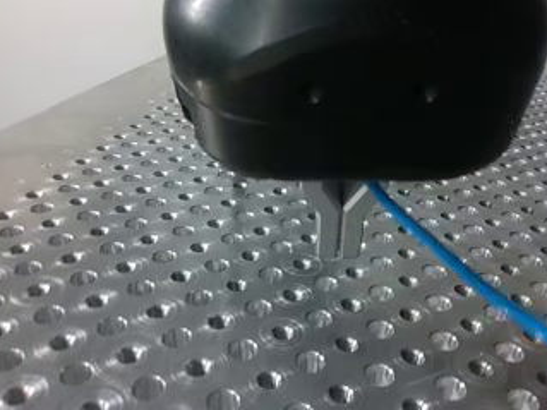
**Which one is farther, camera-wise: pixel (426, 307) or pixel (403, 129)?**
pixel (426, 307)

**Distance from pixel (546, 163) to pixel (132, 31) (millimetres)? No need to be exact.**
1096

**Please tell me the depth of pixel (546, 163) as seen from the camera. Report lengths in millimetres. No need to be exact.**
312

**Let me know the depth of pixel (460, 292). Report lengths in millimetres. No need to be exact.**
189

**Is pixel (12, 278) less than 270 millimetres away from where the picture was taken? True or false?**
true

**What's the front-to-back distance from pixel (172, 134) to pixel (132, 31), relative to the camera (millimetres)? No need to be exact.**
911

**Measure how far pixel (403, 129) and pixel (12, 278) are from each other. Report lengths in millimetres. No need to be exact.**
148

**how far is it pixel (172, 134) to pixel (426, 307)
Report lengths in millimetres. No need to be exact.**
192

